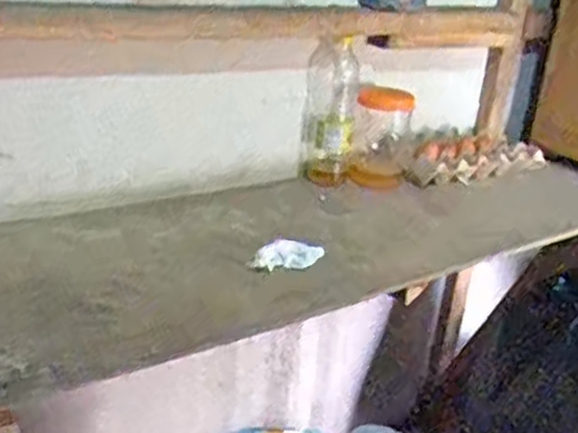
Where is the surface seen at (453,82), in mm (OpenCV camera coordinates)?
(316, -259, 1528)

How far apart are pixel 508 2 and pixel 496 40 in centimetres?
17.4

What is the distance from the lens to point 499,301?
68.02 inches

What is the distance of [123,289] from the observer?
1.006 metres

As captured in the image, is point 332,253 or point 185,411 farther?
point 185,411

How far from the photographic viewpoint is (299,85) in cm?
136.6

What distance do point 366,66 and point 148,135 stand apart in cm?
42.2

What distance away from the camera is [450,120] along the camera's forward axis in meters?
1.608

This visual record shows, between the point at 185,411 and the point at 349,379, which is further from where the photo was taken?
the point at 349,379

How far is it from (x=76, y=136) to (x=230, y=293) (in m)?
0.356

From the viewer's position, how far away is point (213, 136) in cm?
127.7

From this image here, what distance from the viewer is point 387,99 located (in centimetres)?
135.1

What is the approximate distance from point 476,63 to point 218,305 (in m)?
0.784

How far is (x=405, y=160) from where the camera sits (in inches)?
57.28

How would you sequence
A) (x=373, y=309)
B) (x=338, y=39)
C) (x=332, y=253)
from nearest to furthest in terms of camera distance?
(x=332, y=253) < (x=338, y=39) < (x=373, y=309)

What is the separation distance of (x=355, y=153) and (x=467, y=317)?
0.627m

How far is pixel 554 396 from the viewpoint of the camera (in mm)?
1637

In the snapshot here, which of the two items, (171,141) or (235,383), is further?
(235,383)

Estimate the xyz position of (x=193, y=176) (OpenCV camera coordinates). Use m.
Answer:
(-0.155, -0.064, 1.284)

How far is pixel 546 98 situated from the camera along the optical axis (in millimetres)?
1867

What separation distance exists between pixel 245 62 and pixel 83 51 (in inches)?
9.98

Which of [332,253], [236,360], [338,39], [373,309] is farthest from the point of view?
[373,309]

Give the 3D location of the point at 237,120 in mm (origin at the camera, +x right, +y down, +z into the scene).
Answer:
(-84, -158, 1293)
